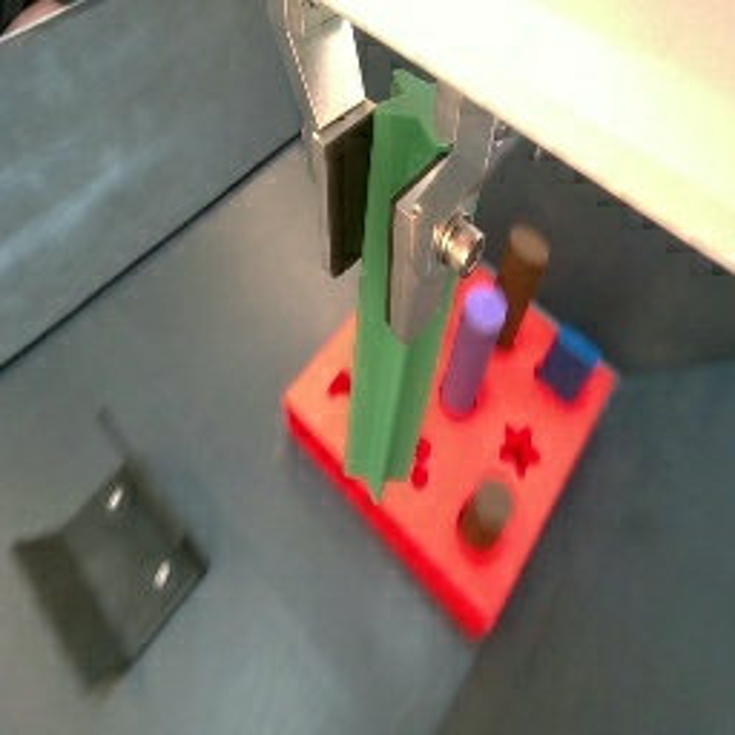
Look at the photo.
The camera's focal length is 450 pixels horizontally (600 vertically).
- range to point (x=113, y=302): 21 inches
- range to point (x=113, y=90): 21 inches
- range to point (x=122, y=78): 21 inches
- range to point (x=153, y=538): 16 inches
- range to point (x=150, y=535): 16 inches
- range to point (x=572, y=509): 16 inches
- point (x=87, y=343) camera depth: 20 inches
